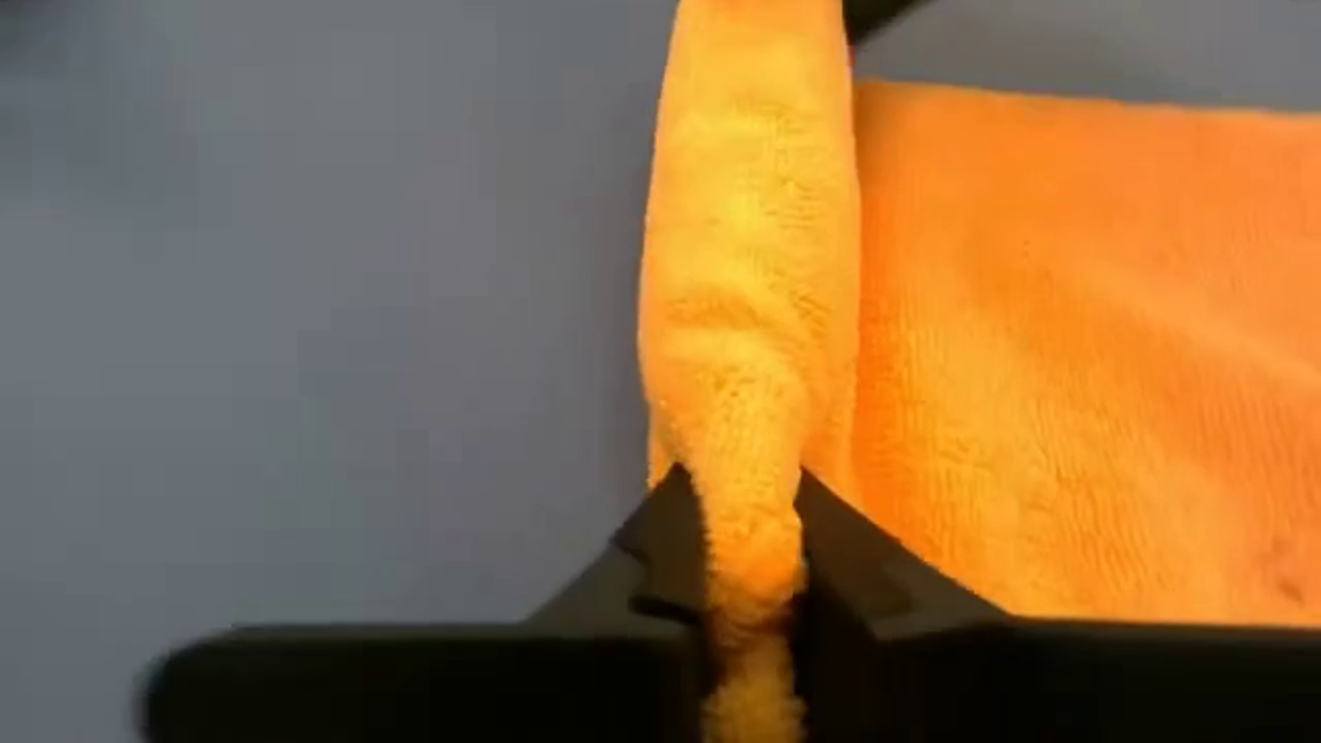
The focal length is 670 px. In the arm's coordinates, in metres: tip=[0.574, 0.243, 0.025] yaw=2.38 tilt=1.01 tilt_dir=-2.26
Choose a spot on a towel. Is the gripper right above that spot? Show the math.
Towel: at (979, 306)
Where the gripper would land: (732, 488)
Error right in the picture ~ 0.056 m
Error up in the picture ~ 0.047 m
Picture right, in the arm's axes = (cos(yaw), sin(yaw)) = (cos(2.38), sin(2.38)) = (-0.724, 0.690)
Picture up, in the arm's axes = (-sin(yaw), cos(yaw)) = (-0.690, -0.724)
Move = error right * picture right + error up * picture up = 0.056 * (-0.724, 0.690) + 0.047 * (-0.690, -0.724) = (-0.073, 0.005) m
Target = tip + move = (0.574, 0.243) + (-0.073, 0.005) = (0.501, 0.248) m
Distance to move = sqrt((-0.073)**2 + 0.005**2) = 0.073 m
Lined up (within 0.02 m)? 0.073 >= 0.02, so no
